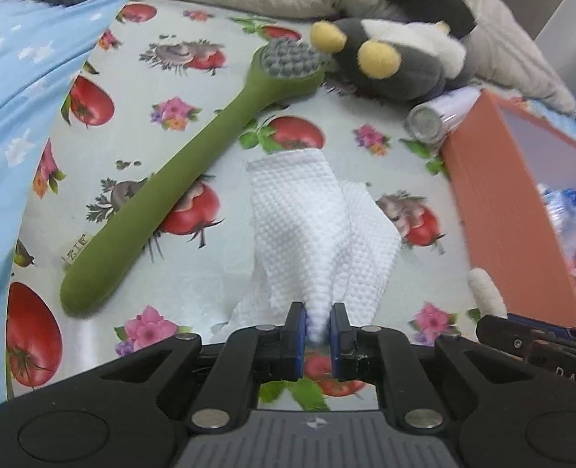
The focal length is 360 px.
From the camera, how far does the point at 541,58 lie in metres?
0.92

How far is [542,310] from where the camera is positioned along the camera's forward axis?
0.852ft

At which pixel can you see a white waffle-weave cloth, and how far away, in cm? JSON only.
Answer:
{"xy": [319, 224], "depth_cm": 17.4}

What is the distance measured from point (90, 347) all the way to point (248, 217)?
0.601 ft

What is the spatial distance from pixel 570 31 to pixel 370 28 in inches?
78.77

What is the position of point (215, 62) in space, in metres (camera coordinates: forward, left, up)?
(0.460, 0.105, 0.239)

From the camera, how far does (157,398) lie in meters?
0.07

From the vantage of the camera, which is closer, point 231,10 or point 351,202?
point 351,202

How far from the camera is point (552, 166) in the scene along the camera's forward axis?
0.48 metres

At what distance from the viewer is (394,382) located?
7.1 cm

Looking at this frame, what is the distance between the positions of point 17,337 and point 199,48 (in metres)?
0.45

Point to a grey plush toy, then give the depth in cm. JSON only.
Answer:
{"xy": [392, 55], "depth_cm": 40.8}

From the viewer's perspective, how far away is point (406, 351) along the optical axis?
87mm

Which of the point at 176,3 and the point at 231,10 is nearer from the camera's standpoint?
the point at 176,3

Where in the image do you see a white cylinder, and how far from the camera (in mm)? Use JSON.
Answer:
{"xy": [440, 115], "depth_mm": 450}

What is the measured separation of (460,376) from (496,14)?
142.6 centimetres

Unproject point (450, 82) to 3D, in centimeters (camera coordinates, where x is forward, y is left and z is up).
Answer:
(53.3, -27.4, 26.1)

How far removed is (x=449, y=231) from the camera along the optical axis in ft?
1.32

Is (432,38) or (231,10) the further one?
(231,10)

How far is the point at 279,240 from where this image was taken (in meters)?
0.18

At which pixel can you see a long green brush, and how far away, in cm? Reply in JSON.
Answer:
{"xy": [189, 171], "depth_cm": 32.4}
